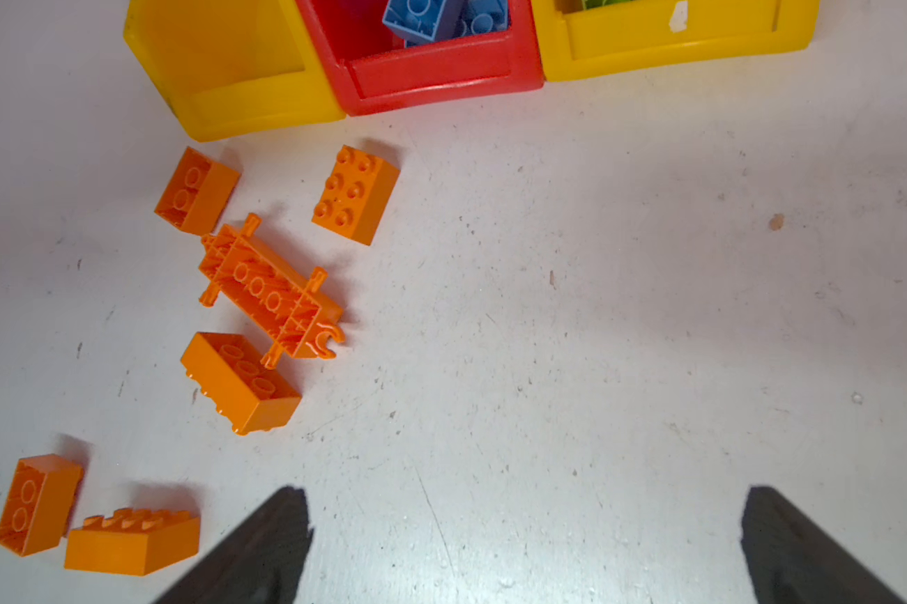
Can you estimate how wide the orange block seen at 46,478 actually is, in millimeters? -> ~40 mm
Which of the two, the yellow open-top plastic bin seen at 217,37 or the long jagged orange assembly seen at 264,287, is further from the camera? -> the yellow open-top plastic bin
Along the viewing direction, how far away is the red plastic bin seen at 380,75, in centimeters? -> ~25.6 cm
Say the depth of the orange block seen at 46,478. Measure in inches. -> ~11.8 in
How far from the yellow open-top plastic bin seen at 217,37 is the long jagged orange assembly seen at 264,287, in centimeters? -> ~17.5 cm
